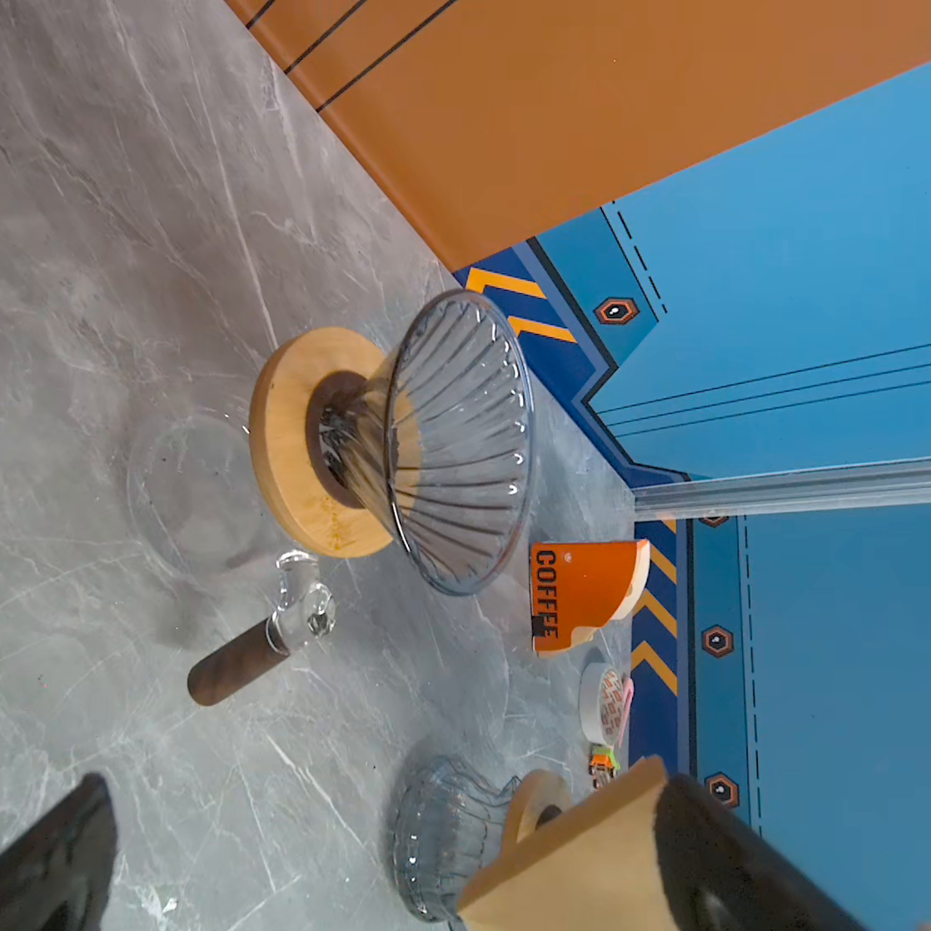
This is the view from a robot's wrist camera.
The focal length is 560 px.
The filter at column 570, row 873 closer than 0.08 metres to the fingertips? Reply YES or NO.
NO.
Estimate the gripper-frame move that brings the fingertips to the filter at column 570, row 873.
0.071 metres right / 0.131 metres down / 0.067 metres forward.
